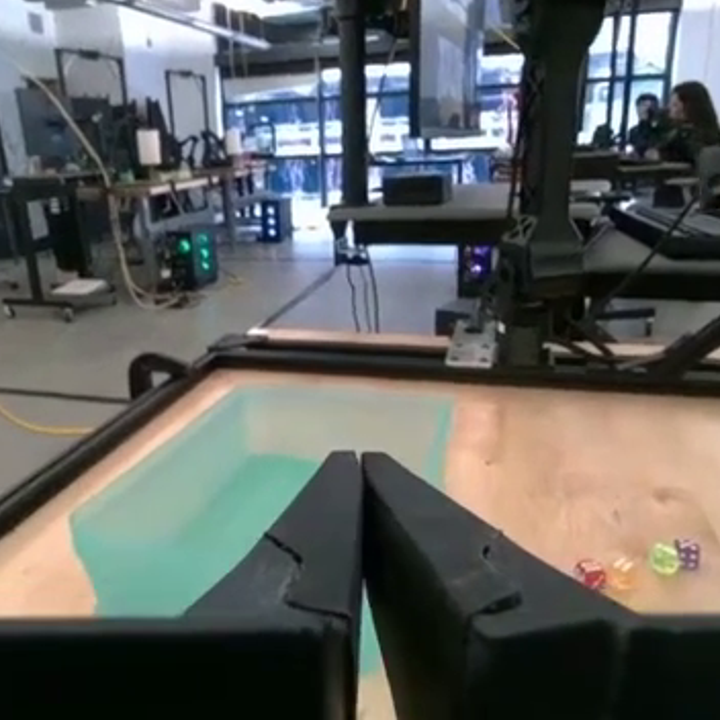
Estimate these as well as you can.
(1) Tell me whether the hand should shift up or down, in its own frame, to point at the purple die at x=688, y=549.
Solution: Down
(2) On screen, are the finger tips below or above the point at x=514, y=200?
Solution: Below
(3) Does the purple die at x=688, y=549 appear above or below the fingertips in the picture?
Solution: Below
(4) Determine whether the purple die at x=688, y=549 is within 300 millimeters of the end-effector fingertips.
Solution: No
